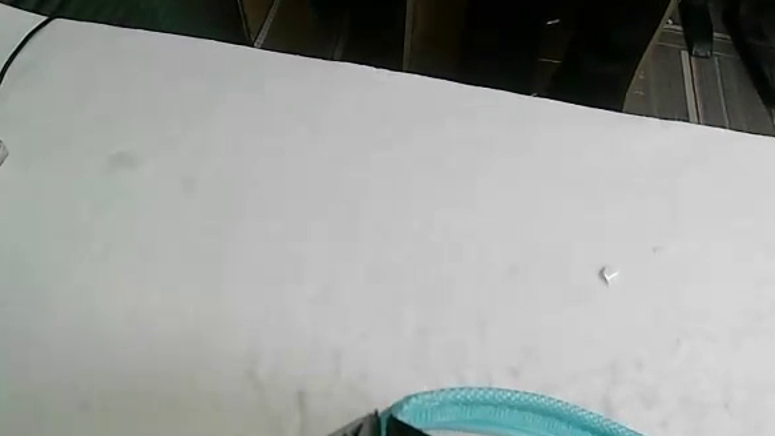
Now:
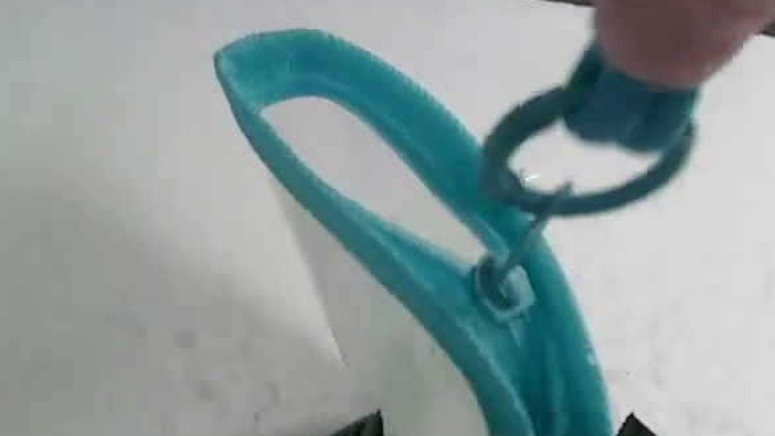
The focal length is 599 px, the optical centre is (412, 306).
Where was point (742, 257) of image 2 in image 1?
out of view
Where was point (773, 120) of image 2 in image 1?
out of view
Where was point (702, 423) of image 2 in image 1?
out of view
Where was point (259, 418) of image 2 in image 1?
out of view
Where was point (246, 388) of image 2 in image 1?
out of view
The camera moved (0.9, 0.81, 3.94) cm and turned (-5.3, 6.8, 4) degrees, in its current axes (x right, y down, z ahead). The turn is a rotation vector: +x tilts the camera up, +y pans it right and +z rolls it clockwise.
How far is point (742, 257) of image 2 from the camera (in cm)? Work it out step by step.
Same point in image 1: out of view, so can't triangulate
Depth by eye ~ 42.7 cm
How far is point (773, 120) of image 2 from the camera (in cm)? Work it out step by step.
Same point in image 1: out of view, so can't triangulate
Depth by eye ~ 49.6 cm
